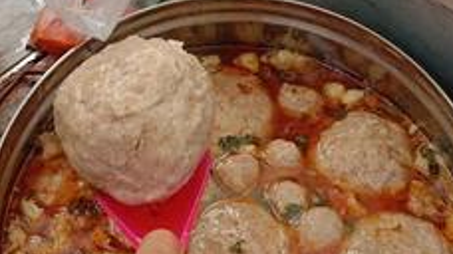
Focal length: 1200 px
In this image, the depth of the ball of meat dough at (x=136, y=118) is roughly 73.3 cm.
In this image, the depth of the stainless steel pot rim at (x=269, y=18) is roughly 83.5 cm.
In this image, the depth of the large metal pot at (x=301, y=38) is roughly 84.2 cm.
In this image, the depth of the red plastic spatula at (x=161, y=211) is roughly 77.2 cm.
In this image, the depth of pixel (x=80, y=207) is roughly 78.8 cm.
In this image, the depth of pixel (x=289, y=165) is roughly 80.5 cm.
